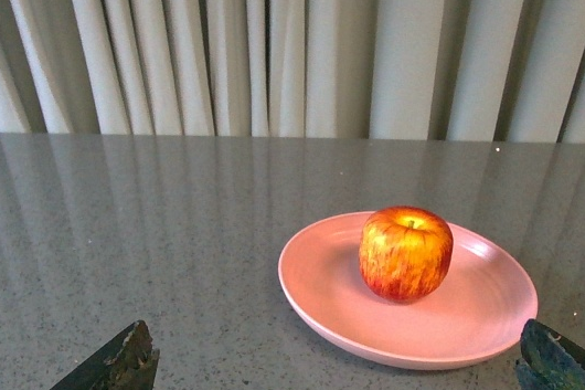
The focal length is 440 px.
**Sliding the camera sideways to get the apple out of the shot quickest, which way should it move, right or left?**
left

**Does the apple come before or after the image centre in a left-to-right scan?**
after

